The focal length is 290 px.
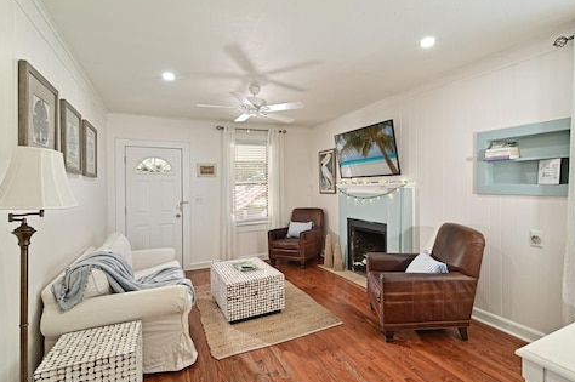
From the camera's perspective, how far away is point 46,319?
1.78m

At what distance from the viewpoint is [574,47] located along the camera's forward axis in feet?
6.60

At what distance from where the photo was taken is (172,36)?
2.11m

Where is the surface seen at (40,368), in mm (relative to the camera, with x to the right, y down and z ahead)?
(-1233, 876, 1506)

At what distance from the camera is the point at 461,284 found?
2431 mm

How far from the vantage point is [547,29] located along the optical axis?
211 centimetres

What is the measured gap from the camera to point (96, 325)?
1.92 meters

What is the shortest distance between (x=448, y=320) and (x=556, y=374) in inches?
60.7

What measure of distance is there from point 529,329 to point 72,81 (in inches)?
175

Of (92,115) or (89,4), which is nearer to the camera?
(89,4)

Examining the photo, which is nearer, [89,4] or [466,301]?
[89,4]

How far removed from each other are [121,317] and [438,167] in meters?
3.23

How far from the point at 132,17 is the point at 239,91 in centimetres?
156

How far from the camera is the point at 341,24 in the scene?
6.46 feet

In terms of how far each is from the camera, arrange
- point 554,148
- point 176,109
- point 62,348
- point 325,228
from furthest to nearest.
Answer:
point 325,228 > point 176,109 > point 554,148 > point 62,348

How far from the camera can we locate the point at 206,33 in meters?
2.06

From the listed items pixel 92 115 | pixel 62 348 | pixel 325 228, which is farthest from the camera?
pixel 325 228

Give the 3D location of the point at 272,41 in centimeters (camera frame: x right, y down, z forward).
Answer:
(-12, -117, 219)

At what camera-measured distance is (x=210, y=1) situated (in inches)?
66.7

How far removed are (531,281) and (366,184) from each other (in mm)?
2168

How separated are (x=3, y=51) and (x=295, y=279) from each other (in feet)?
12.2

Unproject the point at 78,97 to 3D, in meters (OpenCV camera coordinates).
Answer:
(-1.99, -0.90, 2.70)

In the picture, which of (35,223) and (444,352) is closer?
(35,223)
